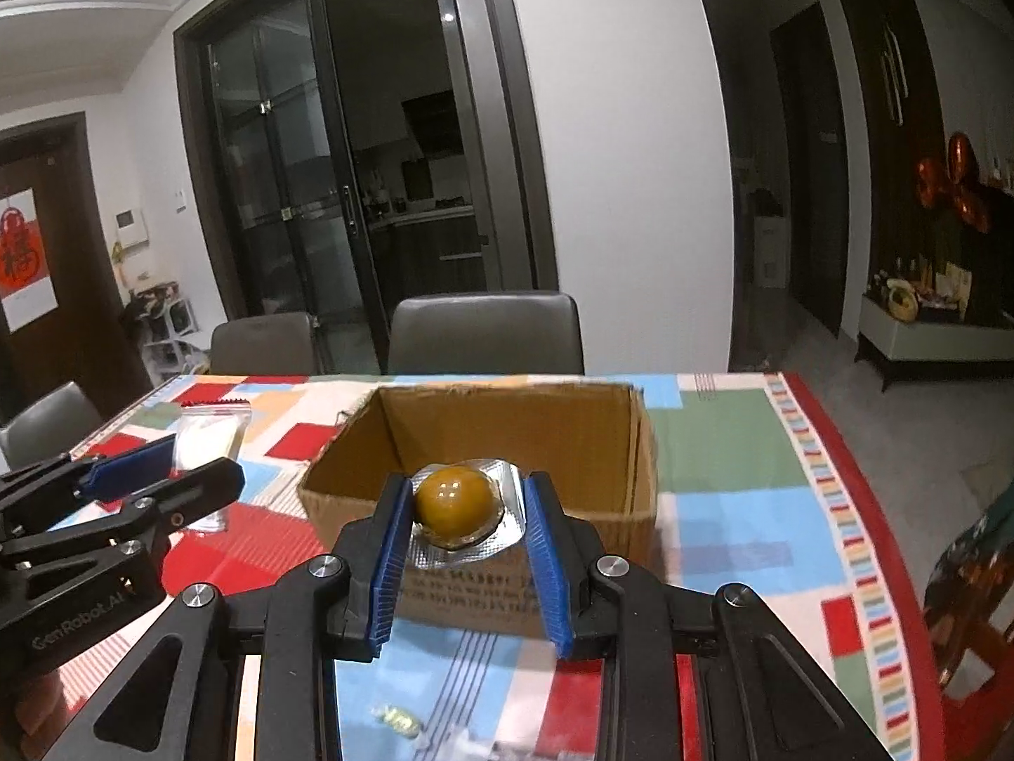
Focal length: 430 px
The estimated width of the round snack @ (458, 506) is 0.024 meters.
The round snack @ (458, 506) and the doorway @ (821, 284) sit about 3.225 meters from each other.
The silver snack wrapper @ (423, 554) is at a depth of 0.122 meters.
